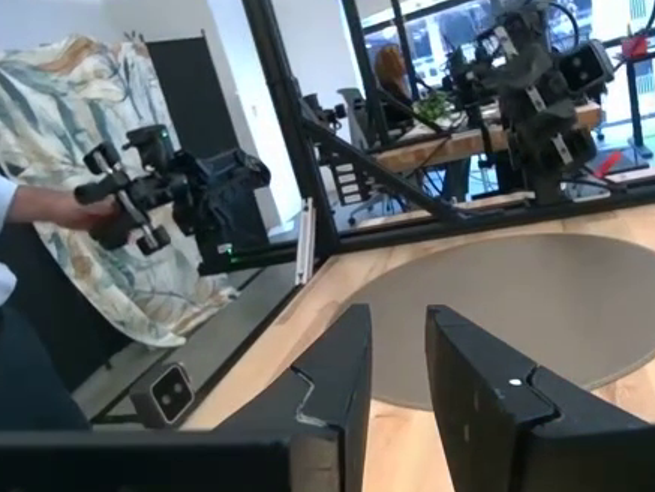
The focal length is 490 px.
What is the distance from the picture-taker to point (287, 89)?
2.496 ft

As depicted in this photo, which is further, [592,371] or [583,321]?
[583,321]

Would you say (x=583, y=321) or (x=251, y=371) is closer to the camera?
(x=583, y=321)

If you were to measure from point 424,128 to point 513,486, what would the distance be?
201.8 cm

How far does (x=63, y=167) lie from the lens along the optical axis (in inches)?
109.41

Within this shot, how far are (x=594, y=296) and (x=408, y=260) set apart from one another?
29.6 centimetres

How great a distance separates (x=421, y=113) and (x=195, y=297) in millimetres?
2209

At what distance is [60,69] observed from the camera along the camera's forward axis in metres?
2.866

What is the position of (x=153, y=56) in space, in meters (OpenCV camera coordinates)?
(-1.173, -1.286, 3.388)

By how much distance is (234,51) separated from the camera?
371.5 centimetres

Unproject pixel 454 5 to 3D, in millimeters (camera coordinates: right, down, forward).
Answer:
(922, -1736, 3459)

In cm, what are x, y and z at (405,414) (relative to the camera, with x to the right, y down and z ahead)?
(6.3, 13.5, 38.6)

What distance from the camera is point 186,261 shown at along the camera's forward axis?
3.512 m

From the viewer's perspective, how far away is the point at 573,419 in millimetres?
58

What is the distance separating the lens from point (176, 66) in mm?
3507

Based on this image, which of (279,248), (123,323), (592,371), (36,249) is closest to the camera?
(592,371)

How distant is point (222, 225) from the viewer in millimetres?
944

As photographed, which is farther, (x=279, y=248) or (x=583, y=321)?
(x=279, y=248)

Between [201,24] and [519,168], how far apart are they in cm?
349.9

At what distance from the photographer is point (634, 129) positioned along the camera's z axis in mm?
3988

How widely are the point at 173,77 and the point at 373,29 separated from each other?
1.512m

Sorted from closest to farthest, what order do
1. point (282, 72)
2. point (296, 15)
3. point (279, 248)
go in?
point (282, 72), point (279, 248), point (296, 15)

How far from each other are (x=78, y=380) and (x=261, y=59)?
8.692 feet
